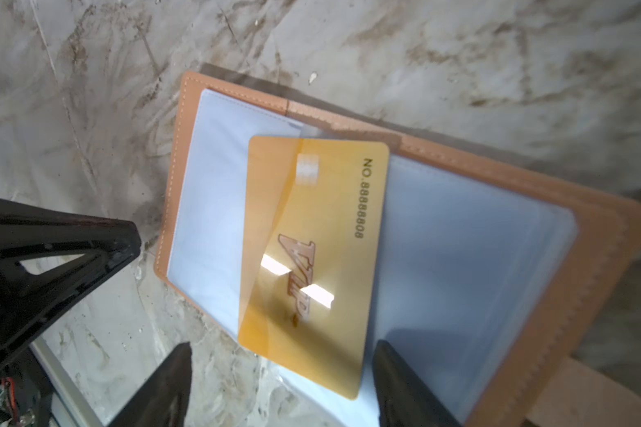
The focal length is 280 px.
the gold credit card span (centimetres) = 8
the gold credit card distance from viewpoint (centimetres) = 10
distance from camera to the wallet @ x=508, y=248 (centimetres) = 8
